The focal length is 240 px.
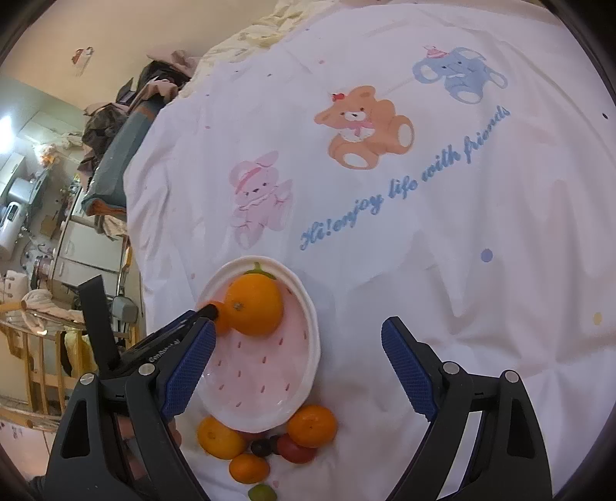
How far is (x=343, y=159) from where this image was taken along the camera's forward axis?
0.243 meters

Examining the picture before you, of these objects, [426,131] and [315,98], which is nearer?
[426,131]

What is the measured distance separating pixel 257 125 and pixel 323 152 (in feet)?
0.568

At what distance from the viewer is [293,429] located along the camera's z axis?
167 mm

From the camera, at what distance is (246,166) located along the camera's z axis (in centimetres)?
34.1

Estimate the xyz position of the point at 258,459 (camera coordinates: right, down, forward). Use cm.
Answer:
(-4.5, 22.3, 18.8)

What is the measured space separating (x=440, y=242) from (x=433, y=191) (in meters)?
0.048

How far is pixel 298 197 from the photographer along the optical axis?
0.873ft

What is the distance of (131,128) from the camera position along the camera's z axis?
0.534m

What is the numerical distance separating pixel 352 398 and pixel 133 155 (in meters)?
0.746

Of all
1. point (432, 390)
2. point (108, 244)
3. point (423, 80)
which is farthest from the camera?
point (108, 244)

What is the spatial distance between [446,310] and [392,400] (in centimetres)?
8.4

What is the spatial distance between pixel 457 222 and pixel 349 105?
20.1 centimetres

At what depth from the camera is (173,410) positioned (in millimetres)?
60

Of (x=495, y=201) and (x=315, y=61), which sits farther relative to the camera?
(x=315, y=61)

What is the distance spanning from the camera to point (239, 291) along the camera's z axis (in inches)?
8.76

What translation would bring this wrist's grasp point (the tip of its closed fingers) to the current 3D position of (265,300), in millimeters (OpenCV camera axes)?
(-33, 5, 91)

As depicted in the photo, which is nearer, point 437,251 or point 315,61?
point 437,251

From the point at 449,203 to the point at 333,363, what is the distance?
17.2 cm

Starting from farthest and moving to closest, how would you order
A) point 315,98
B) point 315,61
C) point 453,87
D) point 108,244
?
point 108,244 → point 315,61 → point 315,98 → point 453,87

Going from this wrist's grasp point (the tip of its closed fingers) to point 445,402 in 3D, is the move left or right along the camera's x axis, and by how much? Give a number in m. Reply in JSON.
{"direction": "right", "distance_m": 0.044}

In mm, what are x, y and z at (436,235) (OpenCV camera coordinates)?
(113, -17, 172)

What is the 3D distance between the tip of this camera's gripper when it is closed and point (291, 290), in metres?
0.103

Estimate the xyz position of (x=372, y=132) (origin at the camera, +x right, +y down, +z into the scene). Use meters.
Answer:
(0.082, -0.138, 0.230)

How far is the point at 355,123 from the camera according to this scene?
24.5 cm

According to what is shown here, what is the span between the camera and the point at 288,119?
0.316m

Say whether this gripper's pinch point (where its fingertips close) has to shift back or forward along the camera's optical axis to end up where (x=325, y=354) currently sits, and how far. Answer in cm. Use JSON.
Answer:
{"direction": "forward", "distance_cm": 7.0}
